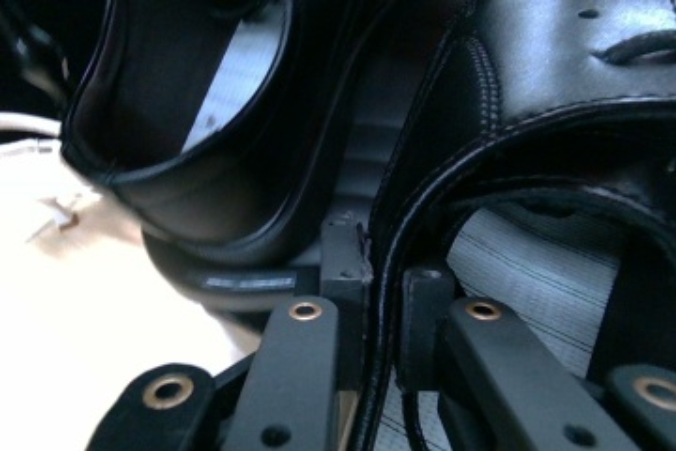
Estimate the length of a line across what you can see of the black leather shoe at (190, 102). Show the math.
Real span ≈ 10.5 cm
Edges: (87, 74), (343, 145)
Span in the image = √((343 - 87)² + (145 - 74)²) = 266 px
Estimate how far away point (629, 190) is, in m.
0.08
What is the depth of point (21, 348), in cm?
30.2
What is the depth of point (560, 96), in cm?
7.4
